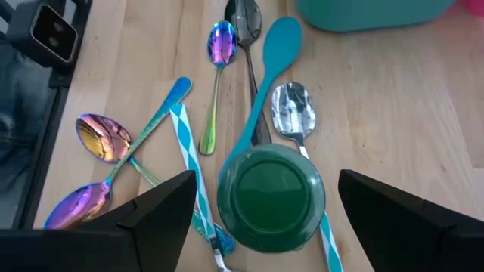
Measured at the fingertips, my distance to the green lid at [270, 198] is 1 cm.
